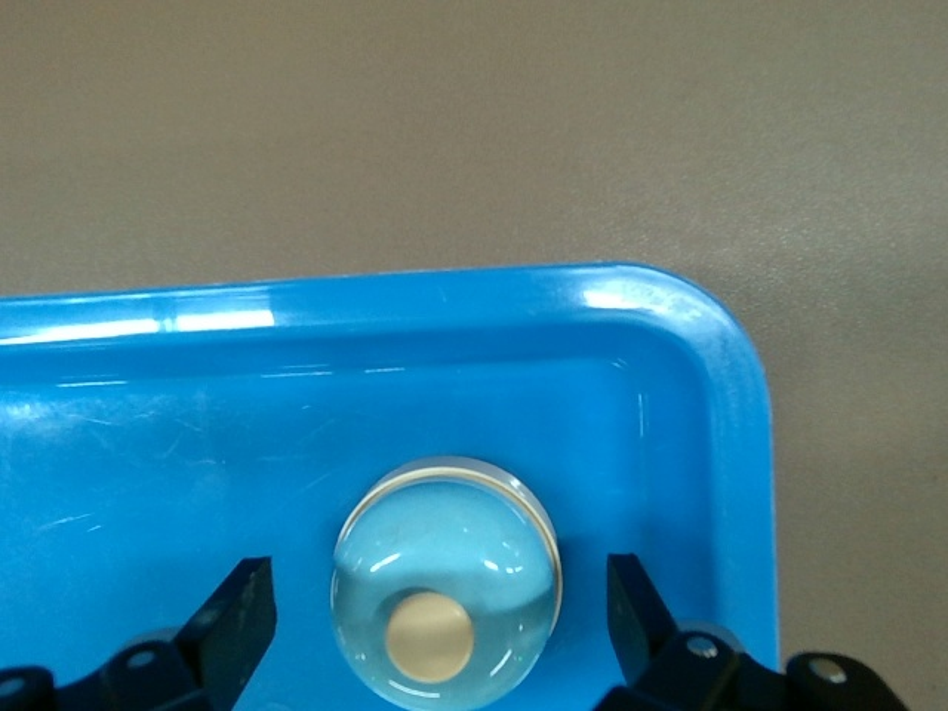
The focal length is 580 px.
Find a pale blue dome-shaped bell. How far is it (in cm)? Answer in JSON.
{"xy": [446, 582], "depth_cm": 13.1}
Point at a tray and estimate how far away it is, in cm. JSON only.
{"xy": [445, 371], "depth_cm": 16.6}
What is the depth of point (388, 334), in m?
0.139
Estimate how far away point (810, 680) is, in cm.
9.4
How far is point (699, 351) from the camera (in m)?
0.132
